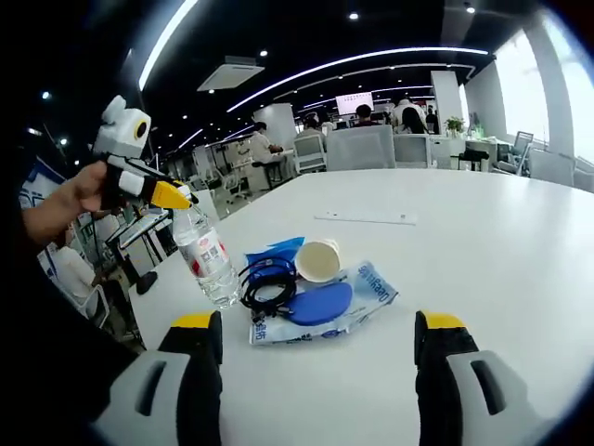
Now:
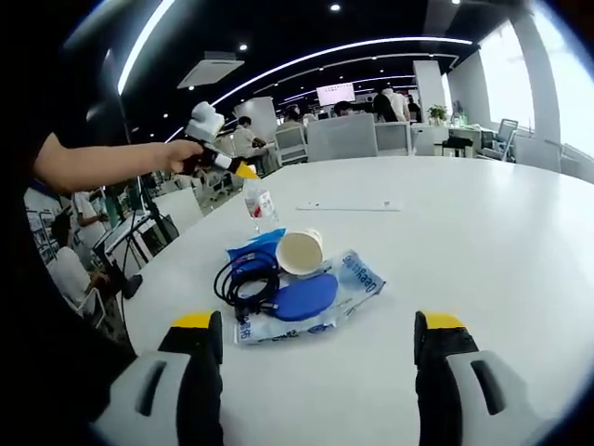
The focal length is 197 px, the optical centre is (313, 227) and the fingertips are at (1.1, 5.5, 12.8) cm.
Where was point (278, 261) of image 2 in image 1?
[297, 268]
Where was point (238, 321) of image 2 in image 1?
[253, 322]
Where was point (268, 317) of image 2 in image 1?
[284, 320]
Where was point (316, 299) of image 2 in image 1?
[331, 306]
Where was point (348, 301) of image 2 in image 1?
[361, 309]
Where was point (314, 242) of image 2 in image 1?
[333, 251]
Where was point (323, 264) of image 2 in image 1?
[339, 273]
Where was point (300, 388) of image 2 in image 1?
[308, 390]
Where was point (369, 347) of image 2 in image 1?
[379, 353]
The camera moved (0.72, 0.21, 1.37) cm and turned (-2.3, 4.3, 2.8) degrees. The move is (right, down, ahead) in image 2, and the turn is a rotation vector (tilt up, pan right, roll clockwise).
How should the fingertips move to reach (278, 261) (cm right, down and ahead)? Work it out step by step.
In image 1: (297, 268)
Lens distortion: small
With the camera's turn undone = (297, 268) rotated by (2.3, -4.3, -2.8) degrees = (284, 261)
Disparity in x = 284 - 278 = 6 px, too small to triangulate
Depth ≈ 32.6 cm
Right of the camera ≈ -5.8 cm
Down from the camera ≈ 5.8 cm
Offset = (right, down, depth) - fingertips = (-5.8, 5.8, 32.6) - (1.1, 5.5, 12.8) = (-6.9, 0.3, 19.8) cm
Is that point where the fingertips would close? no
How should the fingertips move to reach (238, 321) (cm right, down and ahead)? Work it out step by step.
In image 1: (253, 322)
Lens distortion: too large to triangulate
Depth ≈ 27.2 cm
Right of the camera ≈ -12.0 cm
Down from the camera ≈ 15.0 cm
Offset = (right, down, depth) - fingertips = (-12.0, 15.0, 27.2) - (1.1, 5.5, 12.8) = (-13.1, 9.5, 14.4) cm
Is that point where the fingertips would close? no
